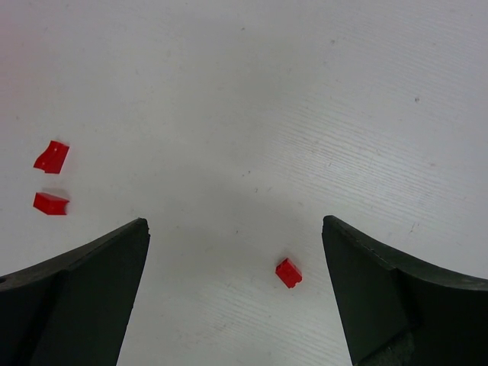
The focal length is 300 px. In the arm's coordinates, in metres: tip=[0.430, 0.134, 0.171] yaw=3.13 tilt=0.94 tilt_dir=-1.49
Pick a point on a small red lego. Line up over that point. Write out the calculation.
Small red lego: pixel (288, 271)
Going straight down, the gripper lands at: (261, 214)
Error right in the picture ~ 0.026 m
Error up in the picture ~ -0.052 m
Picture right, in the arm's axes = (cos(yaw), sin(yaw)) = (cos(3.13), sin(3.13)) = (-1.000, 0.012)
Picture up, in the arm's axes = (-sin(yaw), cos(yaw)) = (-0.012, -1.000)
Move = error right * picture right + error up * picture up = 0.026 * (-1.000, 0.012) + (-0.052) * (-0.012, -1.000) = (-0.025, 0.052) m
New position = tip + move = (0.430, 0.134) + (-0.025, 0.052) = (0.405, 0.186) m
Length of the move = sqrt((-0.025)**2 + 0.052**2) = 0.058 m
Lined up to begin with (within 0.02 m)? 0.058 >= 0.02, so no
